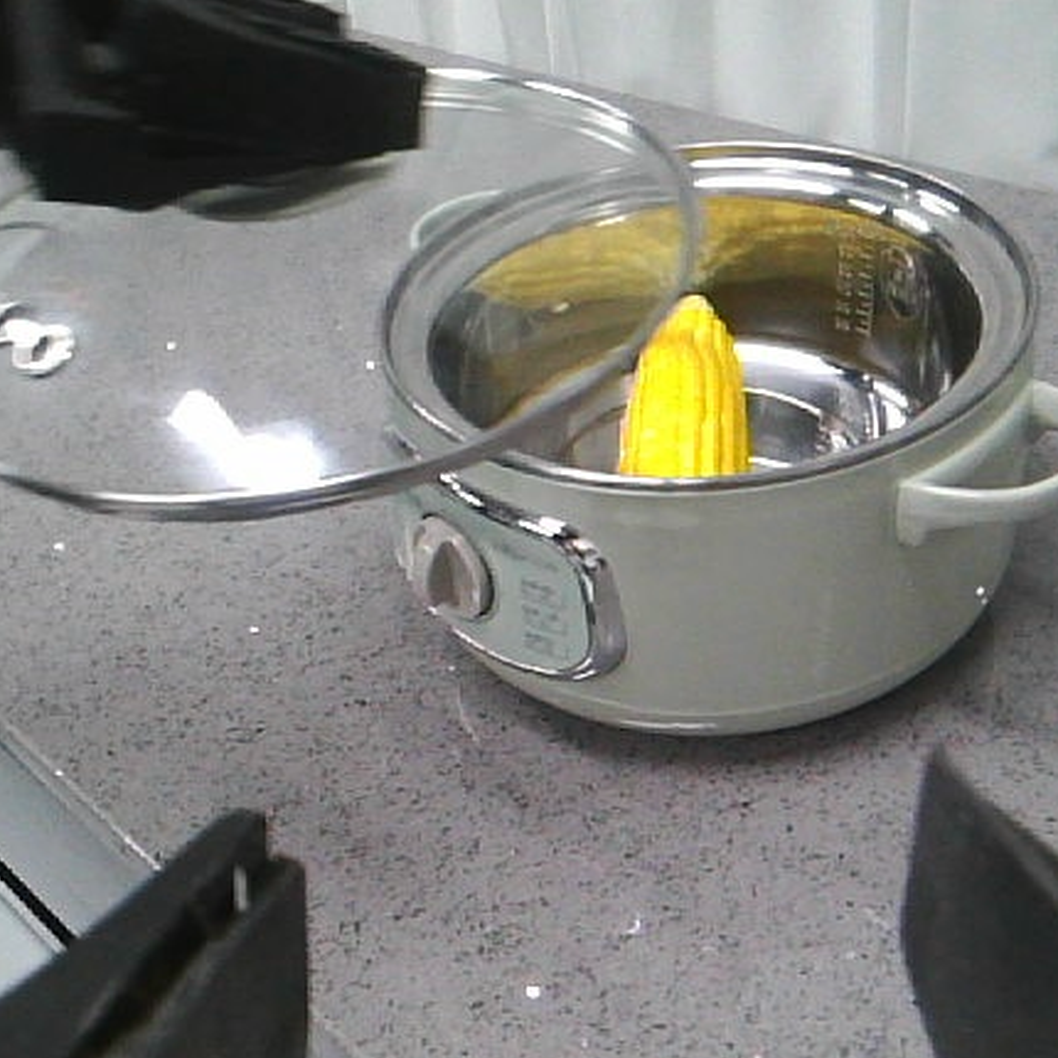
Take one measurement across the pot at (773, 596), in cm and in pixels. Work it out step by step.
Physical span ≈ 24.5 cm
Edge pixels: (565, 707), (976, 208)
Span in the image = √((976 − 565)² + (707 − 208)²) = 646 px
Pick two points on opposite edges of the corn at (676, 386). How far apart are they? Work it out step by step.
Physical span ≈ 4.2 cm
Edge pixels: (636, 386), (741, 386)
Span in the image = 741 − 636 = 105 px
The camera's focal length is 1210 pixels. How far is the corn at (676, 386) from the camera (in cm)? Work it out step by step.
Distance from the camera = focal length × physical span / span in the image = 1210 × 4.2 / 105 = 48.4 cm
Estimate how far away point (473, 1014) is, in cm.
38.7
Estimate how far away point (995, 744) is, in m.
0.45
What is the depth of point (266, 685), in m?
0.51
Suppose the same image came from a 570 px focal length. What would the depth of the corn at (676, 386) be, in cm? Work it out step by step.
Distance from the camera = focal length × physical span / span in the image = 570 × 4.2 / 105 = 22.8 cm
